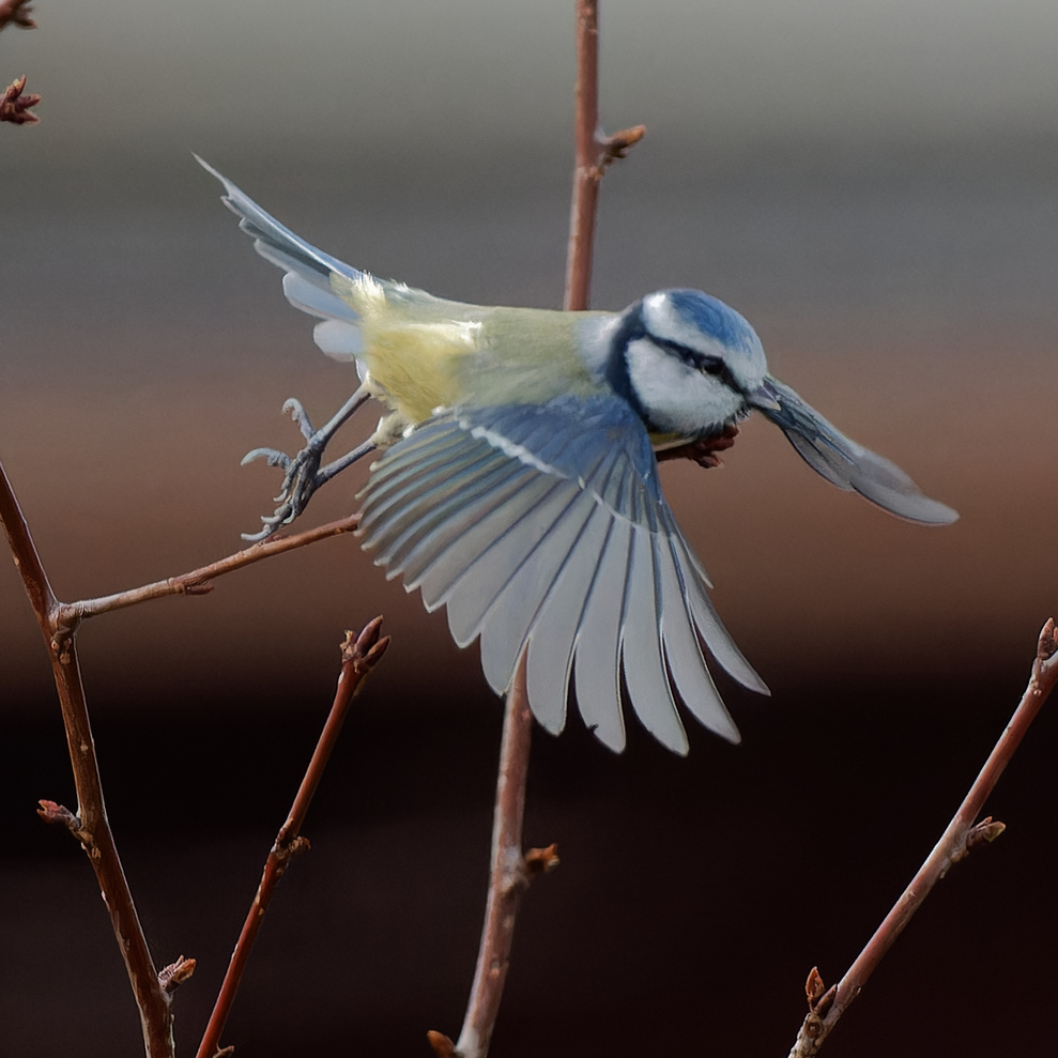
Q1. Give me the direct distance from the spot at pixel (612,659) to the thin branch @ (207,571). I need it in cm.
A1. 8.6cm

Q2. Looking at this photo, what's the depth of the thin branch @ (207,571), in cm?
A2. 40.5cm

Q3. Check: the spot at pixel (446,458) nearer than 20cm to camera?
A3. No

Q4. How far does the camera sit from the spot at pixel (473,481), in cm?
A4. 49.6cm

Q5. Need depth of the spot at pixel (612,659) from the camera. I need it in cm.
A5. 44.7cm

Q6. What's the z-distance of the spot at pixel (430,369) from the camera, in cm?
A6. 54.2cm

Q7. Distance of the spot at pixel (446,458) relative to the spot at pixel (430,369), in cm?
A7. 5.0cm

